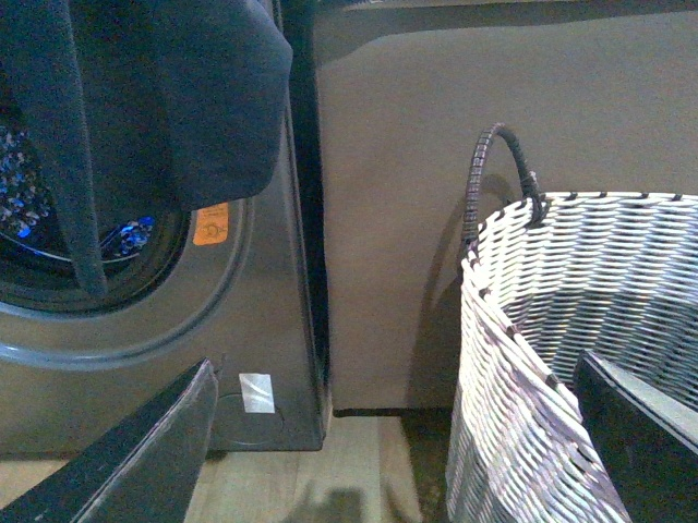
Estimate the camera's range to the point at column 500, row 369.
25.9 centimetres
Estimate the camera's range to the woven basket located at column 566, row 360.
56.2 centimetres
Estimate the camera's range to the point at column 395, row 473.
63.8 centimetres
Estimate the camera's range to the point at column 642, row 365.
54.1 centimetres
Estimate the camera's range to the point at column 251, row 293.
50.5 centimetres
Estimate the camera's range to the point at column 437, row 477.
63.0 centimetres
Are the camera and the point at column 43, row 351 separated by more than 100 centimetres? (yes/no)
No
